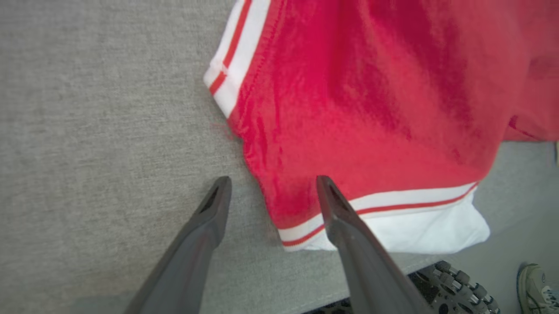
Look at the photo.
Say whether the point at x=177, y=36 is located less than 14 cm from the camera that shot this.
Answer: yes
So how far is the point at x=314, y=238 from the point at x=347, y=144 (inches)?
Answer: 2.3 in
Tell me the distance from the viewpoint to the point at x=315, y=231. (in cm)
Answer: 11.8 cm
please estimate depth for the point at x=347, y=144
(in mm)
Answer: 127 mm
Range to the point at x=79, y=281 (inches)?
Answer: 3.7 in
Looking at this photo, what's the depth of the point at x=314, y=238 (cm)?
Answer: 11.9 cm
